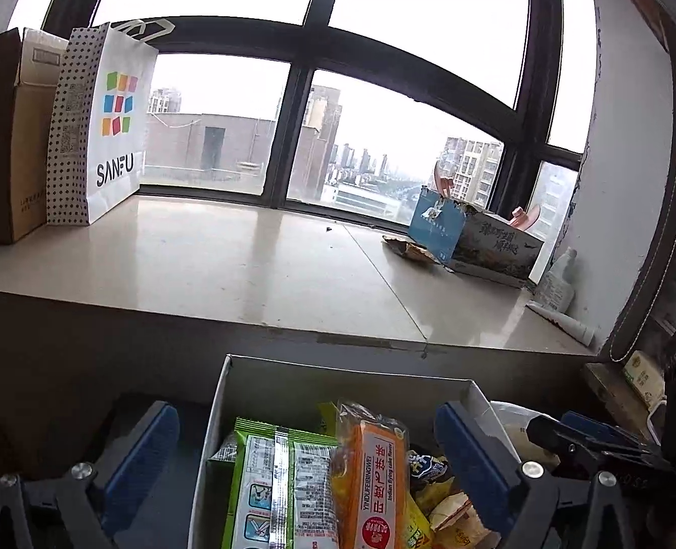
**Question:** dist point (x=190, y=86) to point (x=256, y=68)? Answer in centimeters.
**Answer:** 17.7cm

**Question:** If you stretched a string from point (x=287, y=481) straight to point (x=327, y=142), how long would it be? Answer in centimeters.
**Answer:** 80.4cm

**Question:** what is distance of point (x=287, y=481) to the camera
Answer in centimeters.
**Answer:** 15.9cm

**Question:** What is the Euclidean distance between point (x=245, y=380) and point (x=362, y=400)? Answer in centimeters.
**Answer:** 12.6cm

**Question:** Check whether the distance from the camera to point (x=256, y=68) exceeds 200cm.
**Answer:** No

